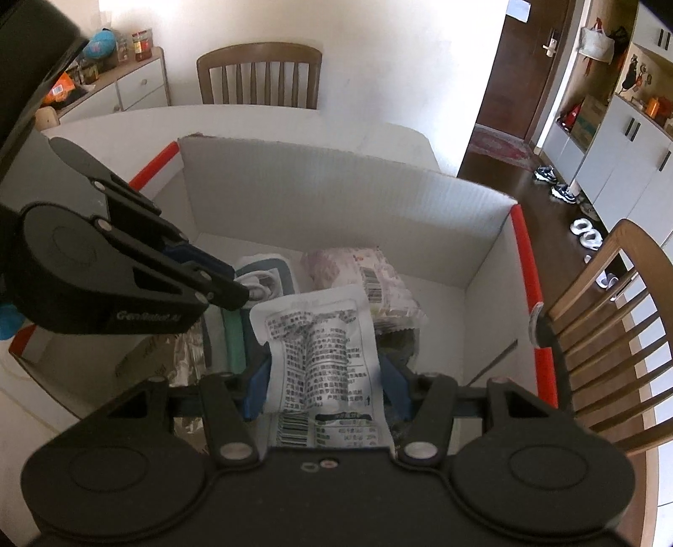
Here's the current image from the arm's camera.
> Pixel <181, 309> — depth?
4.4 in
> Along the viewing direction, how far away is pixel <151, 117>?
19.3 in
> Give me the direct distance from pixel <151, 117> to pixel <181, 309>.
23.6 in
